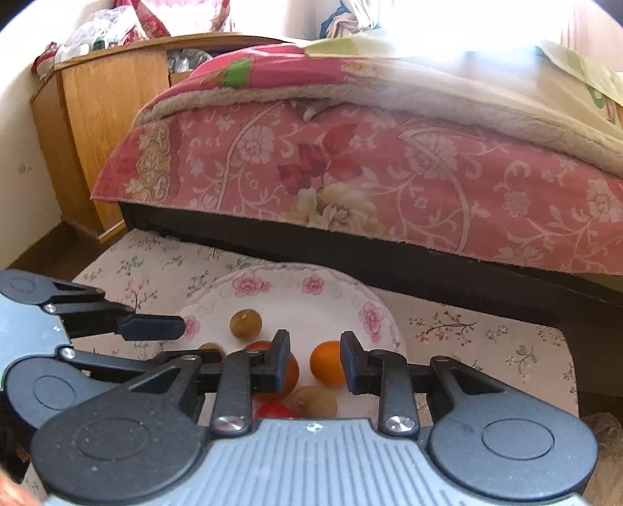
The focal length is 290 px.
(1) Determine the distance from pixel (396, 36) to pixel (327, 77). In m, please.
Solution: ~0.099 m
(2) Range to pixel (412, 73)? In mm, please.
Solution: ~184 mm
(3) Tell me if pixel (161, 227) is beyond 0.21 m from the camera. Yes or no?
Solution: yes
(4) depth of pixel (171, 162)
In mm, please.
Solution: ~323 mm
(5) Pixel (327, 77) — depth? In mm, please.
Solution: ~207 mm
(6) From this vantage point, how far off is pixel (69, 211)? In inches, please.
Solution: ~30.0 in
